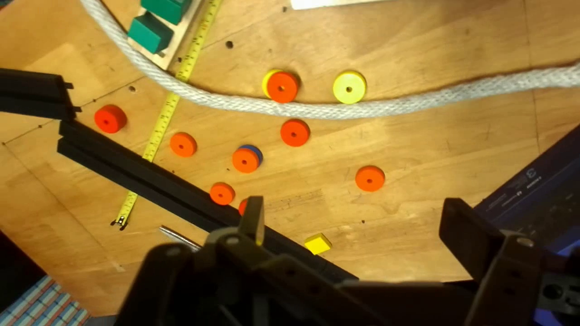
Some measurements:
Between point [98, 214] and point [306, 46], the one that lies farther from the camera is point [98, 214].
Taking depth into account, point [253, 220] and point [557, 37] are 359 mm apart.
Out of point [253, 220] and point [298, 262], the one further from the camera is point [253, 220].
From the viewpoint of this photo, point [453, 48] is 342 mm away.
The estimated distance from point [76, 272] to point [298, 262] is 843 mm.
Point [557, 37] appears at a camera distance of 319 mm.
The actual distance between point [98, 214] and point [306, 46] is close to 502 mm.
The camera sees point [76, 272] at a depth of 750 mm.
